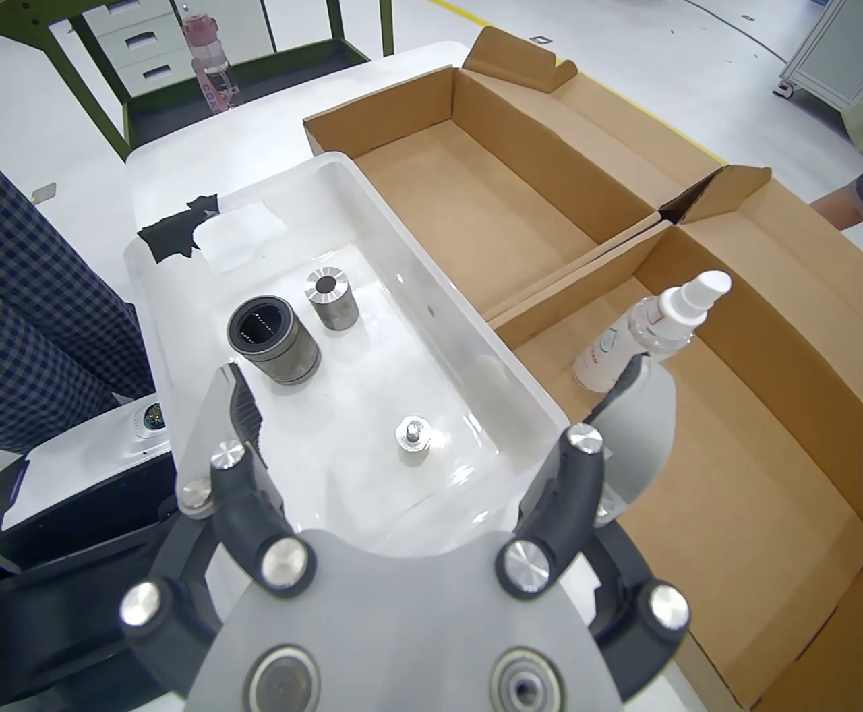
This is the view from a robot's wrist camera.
If the white spray bottle at (634, 332) were pushed a little toward the right edge of the frame, would it get farther from the centre?
Answer:
yes
If you counted objects on each side of the photo's vertical midline, which side's count, left or right, would leave out the white spray bottle at (634, 332)?
Answer:
left
